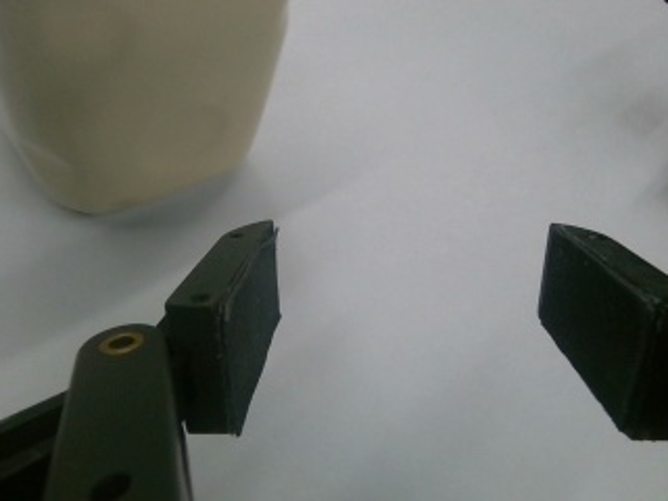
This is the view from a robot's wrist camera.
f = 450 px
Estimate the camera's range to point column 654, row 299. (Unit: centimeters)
Somewhere near 6.8 centimeters.
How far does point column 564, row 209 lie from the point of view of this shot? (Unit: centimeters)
26.4 centimeters, roughly.
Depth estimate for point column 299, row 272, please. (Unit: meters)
It's 0.193 meters away.
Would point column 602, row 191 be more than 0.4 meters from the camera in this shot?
No
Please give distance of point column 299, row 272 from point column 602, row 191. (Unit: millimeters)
They're about 216 millimeters apart.
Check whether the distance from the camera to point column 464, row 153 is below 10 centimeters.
No
